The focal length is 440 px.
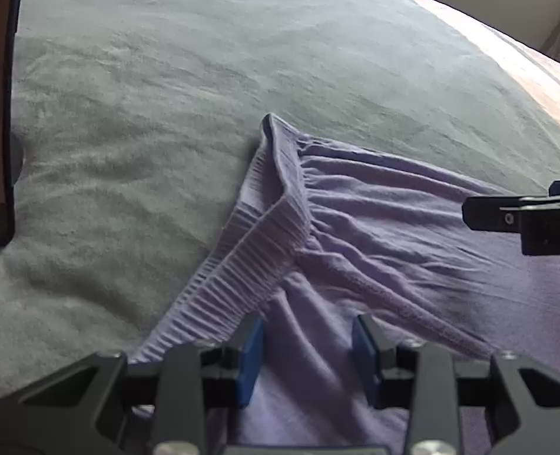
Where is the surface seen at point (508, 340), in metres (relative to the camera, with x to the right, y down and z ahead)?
(0.111, 0.056, 0.191)

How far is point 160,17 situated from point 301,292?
0.343m

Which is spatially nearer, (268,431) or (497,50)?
(268,431)

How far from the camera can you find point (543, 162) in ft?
1.307

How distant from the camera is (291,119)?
0.978 ft

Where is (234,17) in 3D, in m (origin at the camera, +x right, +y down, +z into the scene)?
(-0.053, -0.231, 0.446)

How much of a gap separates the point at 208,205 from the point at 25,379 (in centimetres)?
11.7

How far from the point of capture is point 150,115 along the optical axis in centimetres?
25.0

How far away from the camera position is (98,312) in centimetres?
15.0

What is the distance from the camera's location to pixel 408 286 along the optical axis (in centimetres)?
20.0

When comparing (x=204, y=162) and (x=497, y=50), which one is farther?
(x=497, y=50)

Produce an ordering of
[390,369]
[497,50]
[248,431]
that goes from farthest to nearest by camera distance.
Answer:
[497,50] → [248,431] → [390,369]

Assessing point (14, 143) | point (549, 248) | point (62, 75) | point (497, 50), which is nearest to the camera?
point (549, 248)

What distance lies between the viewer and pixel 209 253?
184mm

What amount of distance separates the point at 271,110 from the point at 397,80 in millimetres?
197

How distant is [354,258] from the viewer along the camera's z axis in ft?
0.660

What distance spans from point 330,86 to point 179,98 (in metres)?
0.148

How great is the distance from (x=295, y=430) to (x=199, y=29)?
14.69 inches

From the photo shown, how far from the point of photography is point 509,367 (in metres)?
0.085

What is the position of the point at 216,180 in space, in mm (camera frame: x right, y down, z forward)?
(-32, -24, 224)

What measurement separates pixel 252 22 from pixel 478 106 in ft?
0.905

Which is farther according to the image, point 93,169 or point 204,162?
point 204,162

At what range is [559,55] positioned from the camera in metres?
1.767
